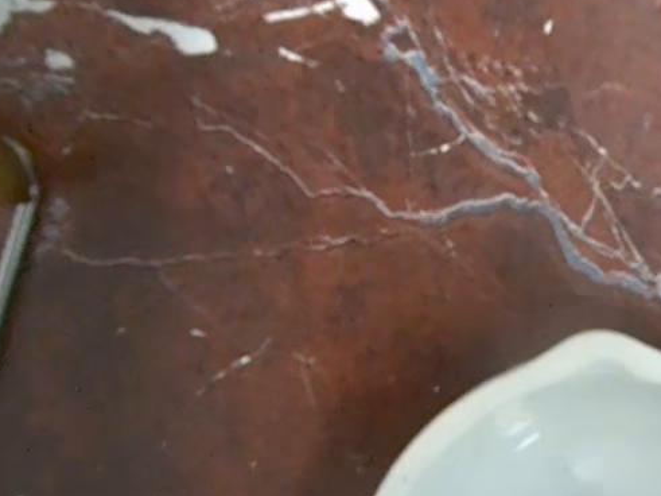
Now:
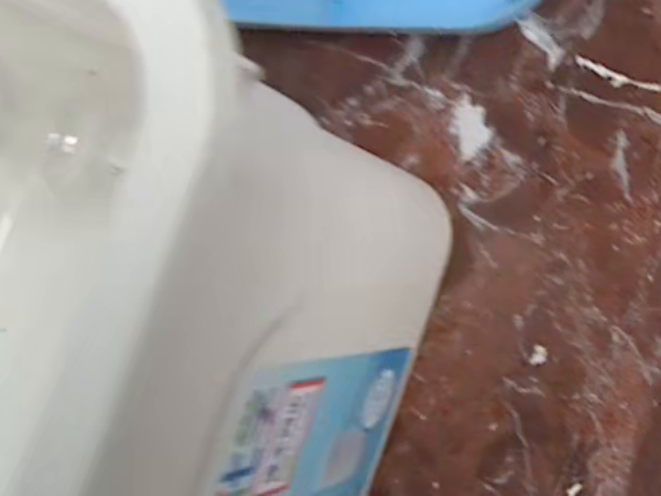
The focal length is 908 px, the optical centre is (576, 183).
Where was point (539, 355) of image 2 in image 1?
out of view
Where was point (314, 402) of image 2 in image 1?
out of view
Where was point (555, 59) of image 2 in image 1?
out of view
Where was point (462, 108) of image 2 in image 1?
out of view
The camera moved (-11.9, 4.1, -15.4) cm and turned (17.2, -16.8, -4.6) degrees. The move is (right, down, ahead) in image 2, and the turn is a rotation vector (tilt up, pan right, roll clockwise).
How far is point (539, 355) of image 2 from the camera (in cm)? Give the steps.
Match in image 1: out of view, so can't triangulate
Depth ≈ 30.5 cm
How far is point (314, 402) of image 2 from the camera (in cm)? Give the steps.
Match in image 1: out of view, so can't triangulate
Depth ≈ 24.2 cm
